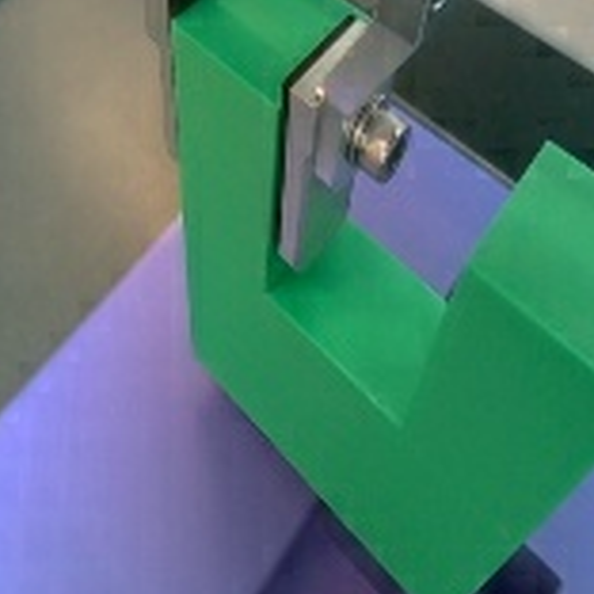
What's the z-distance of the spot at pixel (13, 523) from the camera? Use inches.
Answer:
7 in
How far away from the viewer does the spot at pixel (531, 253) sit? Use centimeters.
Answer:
10 cm
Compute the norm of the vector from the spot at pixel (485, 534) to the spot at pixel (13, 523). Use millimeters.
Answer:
143 mm
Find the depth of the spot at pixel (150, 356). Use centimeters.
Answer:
21 cm
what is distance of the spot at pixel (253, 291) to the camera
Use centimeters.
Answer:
15 cm
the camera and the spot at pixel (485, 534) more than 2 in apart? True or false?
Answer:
true
